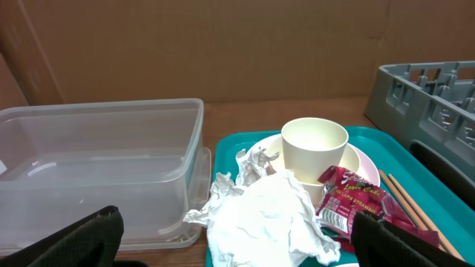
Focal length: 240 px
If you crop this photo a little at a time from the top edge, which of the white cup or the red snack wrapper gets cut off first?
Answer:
the white cup
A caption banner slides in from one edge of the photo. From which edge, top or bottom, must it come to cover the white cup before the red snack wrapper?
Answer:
top
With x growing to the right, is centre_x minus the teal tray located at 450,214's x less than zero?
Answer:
yes
